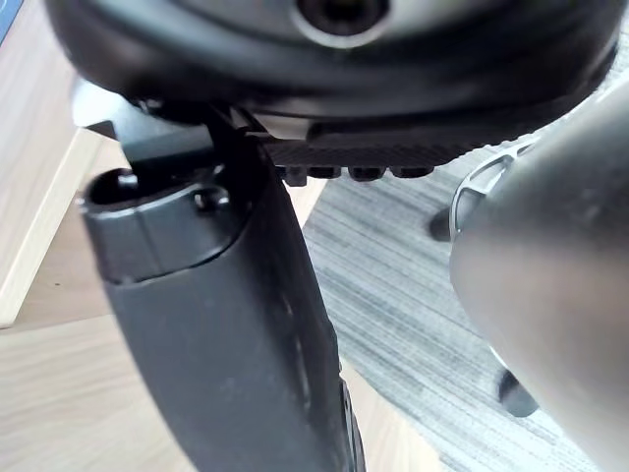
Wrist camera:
How far is the spot at pixel (478, 383) from me, looking through this camera?
=> approx. 0.565 metres
The spot at pixel (146, 273) is how far from the camera?
=> approx. 0.050 metres
Which has the larger depth value, the spot at pixel (120, 458) or the spot at pixel (491, 43)?
=> the spot at pixel (120, 458)
So how far away from us is the spot at pixel (225, 448) in this picture?
=> approx. 0.065 metres
Which of the spot at pixel (58, 132) and the spot at pixel (77, 455) is at the greater distance from the camera?
=> the spot at pixel (58, 132)
Between the spot at pixel (58, 132) and the spot at pixel (478, 383), what's the distance?
=> approx. 0.692 metres
Can you measure the spot at pixel (491, 43) to the spot at pixel (225, 448)?
=> approx. 0.089 metres
How far is it from the spot at pixel (120, 458) over to the spot at pixel (77, 455)?
=> approx. 0.024 metres
